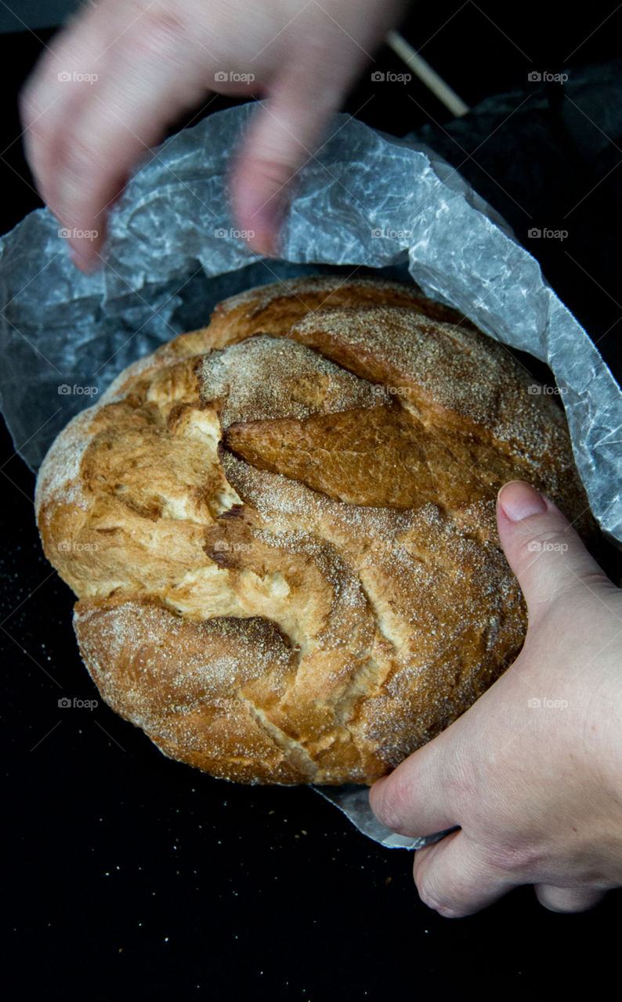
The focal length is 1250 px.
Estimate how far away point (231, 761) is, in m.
0.374
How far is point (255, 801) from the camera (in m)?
0.394
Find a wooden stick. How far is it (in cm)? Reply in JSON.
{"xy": [426, 74], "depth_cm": 52.8}
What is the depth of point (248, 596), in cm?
36.4
